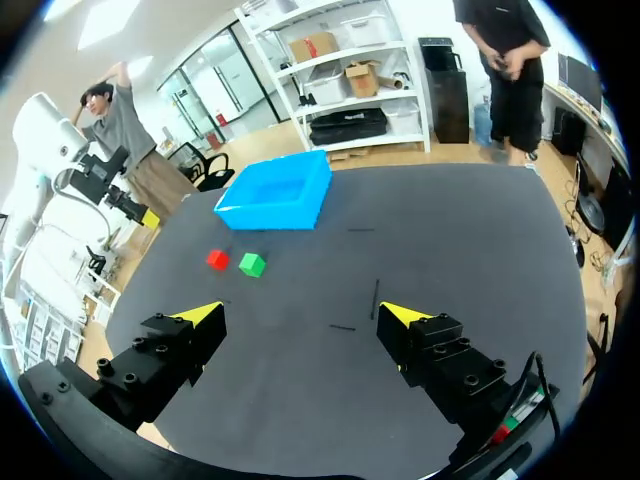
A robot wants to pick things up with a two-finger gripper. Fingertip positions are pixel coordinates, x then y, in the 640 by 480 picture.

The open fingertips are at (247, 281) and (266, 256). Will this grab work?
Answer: Yes

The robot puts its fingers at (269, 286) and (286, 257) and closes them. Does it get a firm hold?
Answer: No

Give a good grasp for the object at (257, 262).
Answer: [[245, 284], [265, 252]]

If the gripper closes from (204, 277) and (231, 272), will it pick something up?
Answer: No

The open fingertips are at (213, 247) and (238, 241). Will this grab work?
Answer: No

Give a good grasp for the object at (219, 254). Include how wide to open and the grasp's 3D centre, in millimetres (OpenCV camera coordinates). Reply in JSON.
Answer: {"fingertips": [[216, 274], [230, 252]], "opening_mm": 57, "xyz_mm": [-176, 63, 412]}

